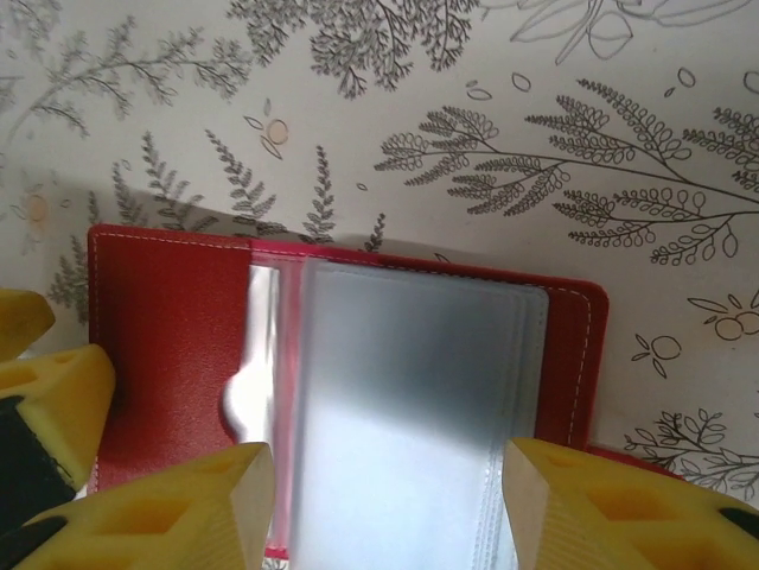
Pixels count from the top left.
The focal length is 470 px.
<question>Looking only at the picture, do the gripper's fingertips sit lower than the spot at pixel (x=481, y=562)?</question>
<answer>No.</answer>
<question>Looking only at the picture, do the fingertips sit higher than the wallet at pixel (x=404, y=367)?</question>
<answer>No.</answer>
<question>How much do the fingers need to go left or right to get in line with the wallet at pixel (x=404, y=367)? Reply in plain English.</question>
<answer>Measured left/right from the fingertips, the wallet at pixel (x=404, y=367) sits 0.2 in right.</answer>
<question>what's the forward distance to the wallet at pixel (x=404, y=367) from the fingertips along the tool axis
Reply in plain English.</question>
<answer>The approach-axis offset between the TCP and the wallet at pixel (x=404, y=367) is 1.5 in.</answer>
